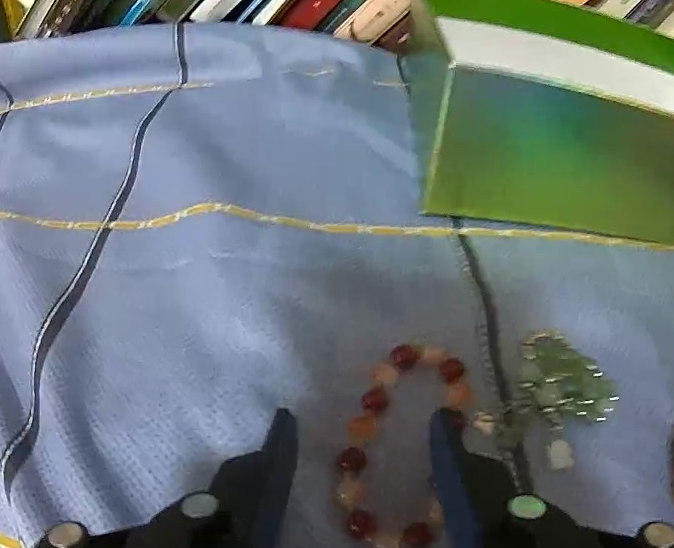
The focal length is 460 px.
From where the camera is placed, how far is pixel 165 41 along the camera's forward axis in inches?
11.36

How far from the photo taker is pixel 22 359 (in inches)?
5.56

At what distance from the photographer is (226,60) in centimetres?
30.1

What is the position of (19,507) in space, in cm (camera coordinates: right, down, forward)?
(-9.6, 6.6, 9.8)

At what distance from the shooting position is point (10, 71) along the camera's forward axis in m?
0.270

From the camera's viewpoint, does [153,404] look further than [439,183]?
No

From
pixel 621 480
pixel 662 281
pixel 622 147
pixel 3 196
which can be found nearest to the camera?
pixel 621 480

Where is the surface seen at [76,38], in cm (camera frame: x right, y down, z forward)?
(-19.8, -18.1, 27.1)

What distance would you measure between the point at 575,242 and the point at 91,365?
0.211 metres

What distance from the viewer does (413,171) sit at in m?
0.226

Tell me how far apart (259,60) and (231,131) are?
0.091 metres

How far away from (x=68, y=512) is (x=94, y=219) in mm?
141

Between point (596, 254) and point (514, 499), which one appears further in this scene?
point (596, 254)

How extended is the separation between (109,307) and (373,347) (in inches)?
4.03

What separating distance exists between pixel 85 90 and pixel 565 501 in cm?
39.0

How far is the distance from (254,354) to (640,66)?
0.386m

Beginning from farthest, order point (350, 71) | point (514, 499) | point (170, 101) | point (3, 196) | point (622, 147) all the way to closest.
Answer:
point (350, 71) → point (170, 101) → point (3, 196) → point (622, 147) → point (514, 499)

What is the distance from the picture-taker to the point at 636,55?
0.969ft

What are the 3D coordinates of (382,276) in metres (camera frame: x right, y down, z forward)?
(0.018, 0.001, 0.175)

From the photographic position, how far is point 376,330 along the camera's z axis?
0.516 ft

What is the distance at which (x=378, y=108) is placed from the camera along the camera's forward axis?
10.71 inches

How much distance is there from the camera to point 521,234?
0.196m

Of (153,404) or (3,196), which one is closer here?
(153,404)
